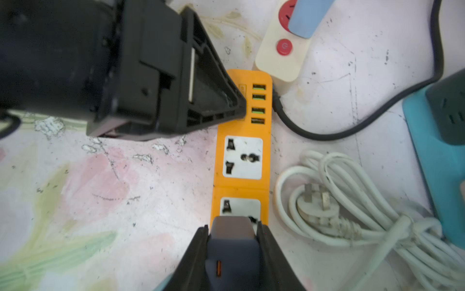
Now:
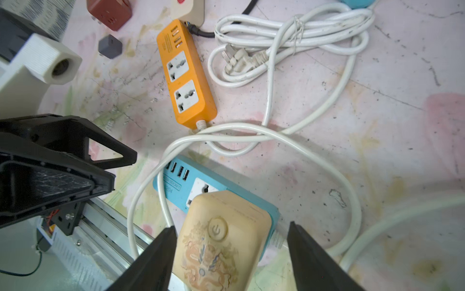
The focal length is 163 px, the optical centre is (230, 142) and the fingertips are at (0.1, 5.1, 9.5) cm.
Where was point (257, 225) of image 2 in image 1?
out of view
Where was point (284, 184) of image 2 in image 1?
out of view
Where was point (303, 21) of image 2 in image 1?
[418, 232]
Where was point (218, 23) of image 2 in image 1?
[334, 159]
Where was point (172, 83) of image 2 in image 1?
[223, 179]
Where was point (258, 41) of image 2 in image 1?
[361, 212]
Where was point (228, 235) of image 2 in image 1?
out of view
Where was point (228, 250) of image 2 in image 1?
out of view
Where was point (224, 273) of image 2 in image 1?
out of view
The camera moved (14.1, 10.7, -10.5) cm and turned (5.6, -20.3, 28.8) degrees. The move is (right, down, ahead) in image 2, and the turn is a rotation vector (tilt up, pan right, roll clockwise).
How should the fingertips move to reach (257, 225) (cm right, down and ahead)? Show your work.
Same point in image 1: out of view, so can't triangulate
Estimated depth ≈ 11.0 cm
Right of the camera ≈ 1.9 cm
Down from the camera ≈ 5.2 cm
From the fingertips = (right, down, depth) - fingertips = (1.9, 5.2, 11.0) - (0.1, 5.1, 9.5) = (1.8, 0.1, 1.5) cm
Between the fingers? maybe
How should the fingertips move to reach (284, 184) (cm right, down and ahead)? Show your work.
Same point in image 1: out of view, so can't triangulate
Estimated depth ≈ 18.2 cm
Right of the camera ≈ 6.1 cm
Down from the camera ≈ 4.4 cm
From the fingertips = (right, down, depth) - fingertips = (6.1, 4.4, 18.2) - (0.1, 5.1, 9.5) = (6.0, -0.7, 8.7) cm
Between the fingers? no
